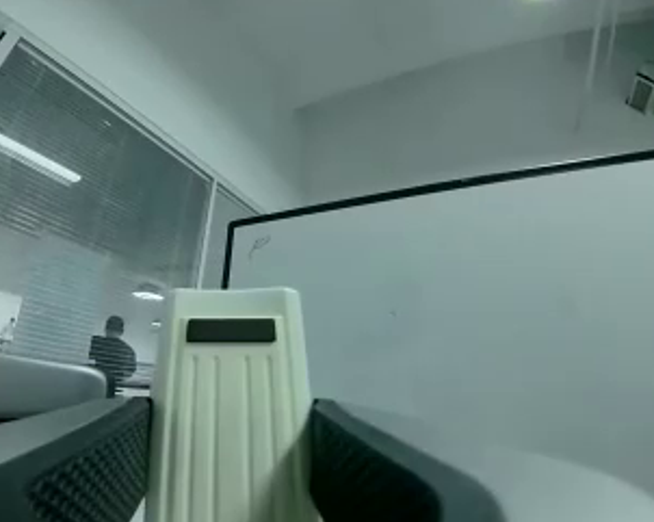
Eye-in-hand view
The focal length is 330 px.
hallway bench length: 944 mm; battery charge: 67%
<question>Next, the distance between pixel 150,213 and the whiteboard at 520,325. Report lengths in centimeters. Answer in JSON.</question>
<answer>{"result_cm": 146}</answer>
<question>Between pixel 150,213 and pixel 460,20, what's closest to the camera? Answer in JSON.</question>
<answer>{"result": "pixel 150,213"}</answer>
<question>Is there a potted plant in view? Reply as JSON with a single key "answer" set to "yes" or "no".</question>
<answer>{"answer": "no"}</answer>
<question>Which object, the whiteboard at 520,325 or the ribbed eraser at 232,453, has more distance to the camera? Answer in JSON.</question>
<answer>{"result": "whiteboard"}</answer>
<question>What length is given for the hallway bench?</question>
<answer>The hallway bench is listed as 944 mm long.</answer>
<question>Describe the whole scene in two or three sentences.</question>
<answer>Two dark, textured gripper fingers hold a pale, ribbed object with a dark rectangle near its top, in front of a whiteboard with a black frame. On the left, a glass partition with blinds shows a person and bright lights. The room has plain pale walls, and the whole image has a greenish tint.</answer>
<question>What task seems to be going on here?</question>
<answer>The gripper seems to be wiping a whiteboard, or getting ready to, with an eraser.</answer>
